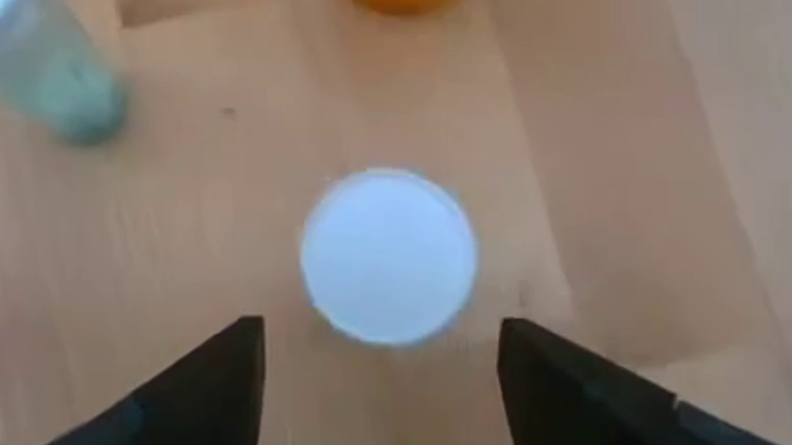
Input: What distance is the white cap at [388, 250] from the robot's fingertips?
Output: I estimate 26 millimetres.
